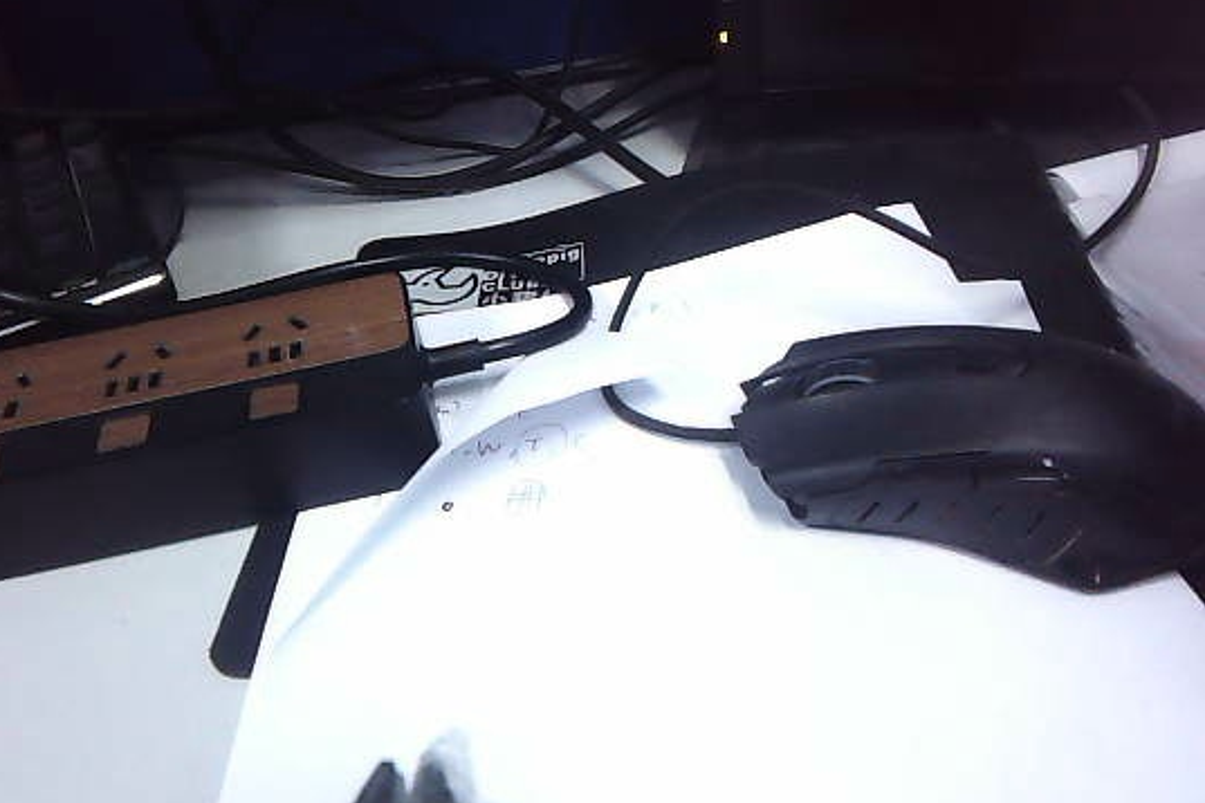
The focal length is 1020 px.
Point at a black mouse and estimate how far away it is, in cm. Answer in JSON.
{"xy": [983, 451], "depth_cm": 24.2}
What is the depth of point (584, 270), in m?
0.371
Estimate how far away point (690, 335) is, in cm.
32.9
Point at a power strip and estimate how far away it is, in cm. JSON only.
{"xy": [86, 402], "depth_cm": 30.0}
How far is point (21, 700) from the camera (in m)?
0.257
